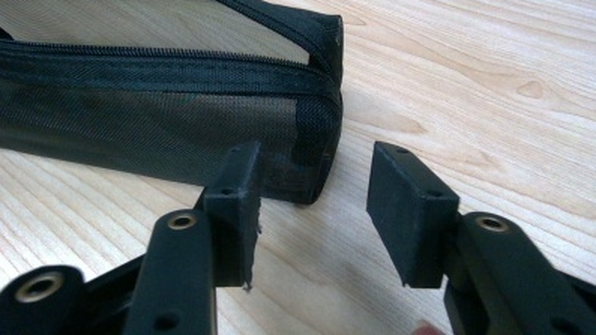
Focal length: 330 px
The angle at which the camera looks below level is 60 deg.
